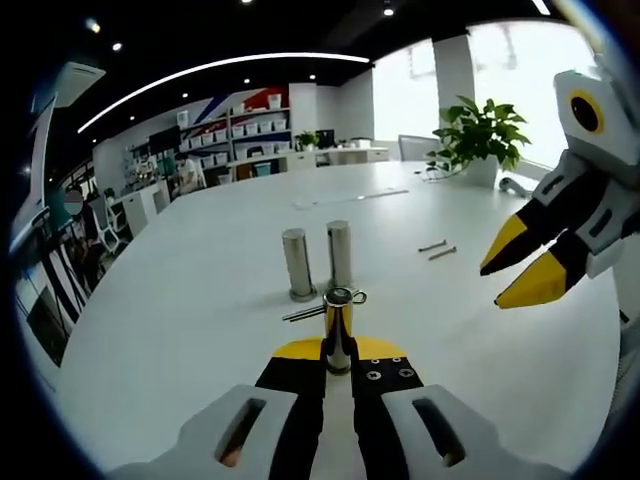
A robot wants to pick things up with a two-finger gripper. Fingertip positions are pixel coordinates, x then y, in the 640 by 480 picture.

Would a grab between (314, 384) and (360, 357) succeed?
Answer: No

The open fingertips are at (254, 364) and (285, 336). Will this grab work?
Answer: No

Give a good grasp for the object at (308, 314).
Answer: [[295, 353], [320, 323]]

